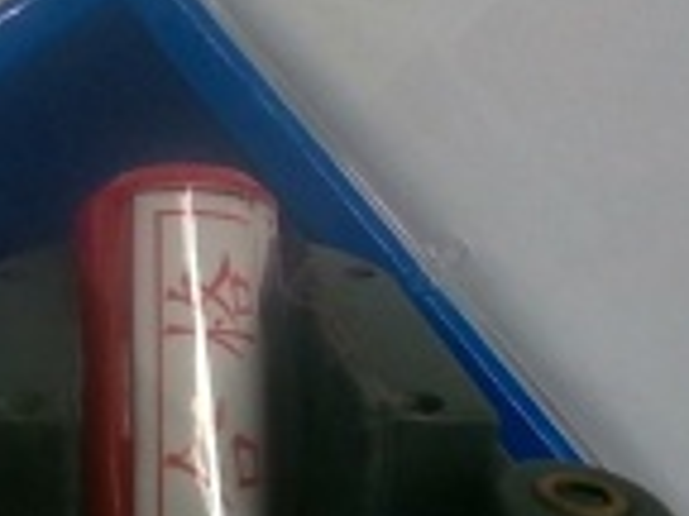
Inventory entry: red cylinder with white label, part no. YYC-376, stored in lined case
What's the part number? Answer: The part number is YYC-376.
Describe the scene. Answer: A red cylinder with a white label sits between dark grey-green blocky parts, which may be a gripper's jaws. Behind it is a clear case with a blue lining, resting on a pale, plain surface. The image is rather blurry, and a bright streak of light reflects off the label.
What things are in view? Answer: Labelled cylinder, lined case, dark blocky parts, pale surface
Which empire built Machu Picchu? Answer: Machu Picchu was built by the Inca Empire.
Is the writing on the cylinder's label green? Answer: No, it's red.
In this picture, how far from the camera is the surface at [150, 150]? Answer: Looks like 0.141 m.
depth of the surface at [107, 11] Answer: Looks like 0.143 m.
how far the surface at [208, 246] from the surface at [150, 150] Answer: Just about 0.054 m.
